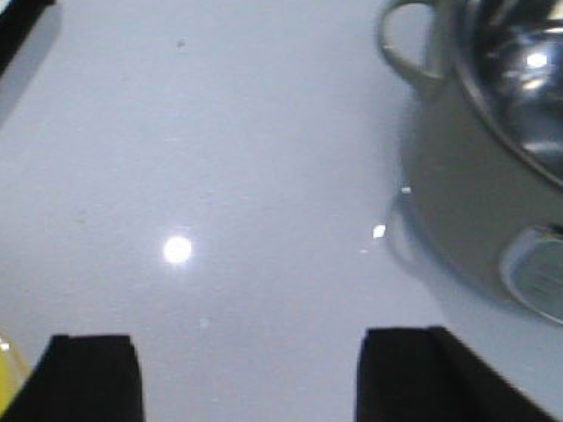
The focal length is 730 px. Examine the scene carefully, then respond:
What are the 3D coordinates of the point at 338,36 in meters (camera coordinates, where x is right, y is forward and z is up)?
(0.045, 0.585, 0.139)

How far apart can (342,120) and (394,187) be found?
6.7cm

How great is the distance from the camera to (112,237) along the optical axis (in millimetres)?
486

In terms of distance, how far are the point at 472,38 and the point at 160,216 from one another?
230 mm

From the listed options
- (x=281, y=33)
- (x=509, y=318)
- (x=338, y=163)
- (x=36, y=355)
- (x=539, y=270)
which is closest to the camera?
(x=539, y=270)

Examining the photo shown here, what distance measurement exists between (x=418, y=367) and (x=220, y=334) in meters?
0.359

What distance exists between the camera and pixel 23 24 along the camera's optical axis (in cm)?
56.1

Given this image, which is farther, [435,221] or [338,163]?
[338,163]

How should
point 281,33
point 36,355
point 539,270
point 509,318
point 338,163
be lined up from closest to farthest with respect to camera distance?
point 539,270
point 36,355
point 509,318
point 338,163
point 281,33

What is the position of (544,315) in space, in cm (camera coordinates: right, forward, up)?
(14.2, 41.4, -5.6)

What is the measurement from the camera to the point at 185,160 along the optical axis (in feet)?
1.704

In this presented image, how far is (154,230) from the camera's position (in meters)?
0.490

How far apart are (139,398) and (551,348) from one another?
0.403 metres

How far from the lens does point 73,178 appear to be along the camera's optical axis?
0.508 m

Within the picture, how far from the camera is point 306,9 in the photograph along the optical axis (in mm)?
598

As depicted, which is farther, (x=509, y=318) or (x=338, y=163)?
(x=338, y=163)

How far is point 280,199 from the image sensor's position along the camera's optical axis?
0.507m

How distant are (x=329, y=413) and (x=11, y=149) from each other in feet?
0.939

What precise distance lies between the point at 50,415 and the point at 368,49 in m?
0.520

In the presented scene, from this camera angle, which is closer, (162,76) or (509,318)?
(509,318)

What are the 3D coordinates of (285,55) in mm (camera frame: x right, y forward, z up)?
(3, 572, 121)

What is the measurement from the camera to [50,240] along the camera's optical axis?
0.482m

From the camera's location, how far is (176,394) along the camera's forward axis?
0.435 meters
